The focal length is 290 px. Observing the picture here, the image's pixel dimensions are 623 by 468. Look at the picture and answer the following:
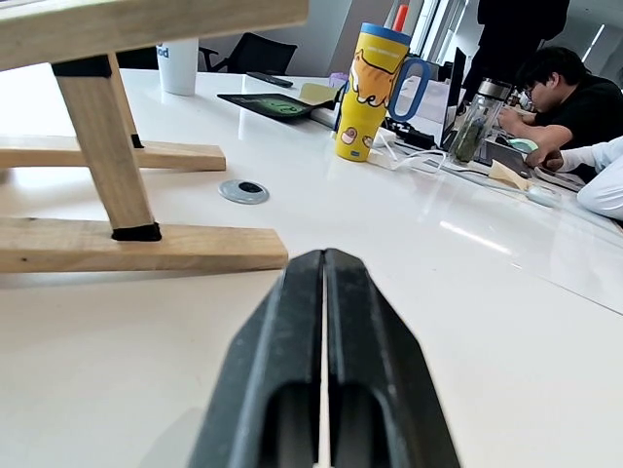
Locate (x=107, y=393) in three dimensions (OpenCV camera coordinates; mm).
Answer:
(-106, 74, 150)

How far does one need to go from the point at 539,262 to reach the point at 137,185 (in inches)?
17.93

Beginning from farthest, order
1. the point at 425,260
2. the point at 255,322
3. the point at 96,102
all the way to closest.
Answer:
the point at 425,260
the point at 96,102
the point at 255,322

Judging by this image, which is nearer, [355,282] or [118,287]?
[355,282]

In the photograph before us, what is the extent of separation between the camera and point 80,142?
162 mm

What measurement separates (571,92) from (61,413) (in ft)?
5.58

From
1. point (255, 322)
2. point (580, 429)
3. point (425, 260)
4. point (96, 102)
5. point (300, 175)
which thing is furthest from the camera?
point (300, 175)

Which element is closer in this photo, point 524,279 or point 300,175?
point 524,279

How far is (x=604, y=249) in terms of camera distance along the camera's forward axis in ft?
1.60

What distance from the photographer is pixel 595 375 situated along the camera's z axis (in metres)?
0.24

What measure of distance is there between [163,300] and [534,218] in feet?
1.97

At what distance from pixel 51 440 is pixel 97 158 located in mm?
142

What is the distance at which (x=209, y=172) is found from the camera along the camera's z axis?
37.7cm

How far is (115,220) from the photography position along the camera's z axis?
18.9 cm

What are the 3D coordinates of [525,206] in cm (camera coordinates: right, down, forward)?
(40.4, -8.1, 57.7)

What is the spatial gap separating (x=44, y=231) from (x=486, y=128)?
788 mm

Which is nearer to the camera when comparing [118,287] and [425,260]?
[118,287]

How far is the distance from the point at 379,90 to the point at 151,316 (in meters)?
0.48

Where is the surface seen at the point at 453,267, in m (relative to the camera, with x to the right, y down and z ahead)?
(0.151, 0.022, 0.329)

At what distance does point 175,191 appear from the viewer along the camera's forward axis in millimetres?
321

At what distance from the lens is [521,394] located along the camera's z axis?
21.1cm

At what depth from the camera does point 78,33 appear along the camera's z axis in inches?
4.70

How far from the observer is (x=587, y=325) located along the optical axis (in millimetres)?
299
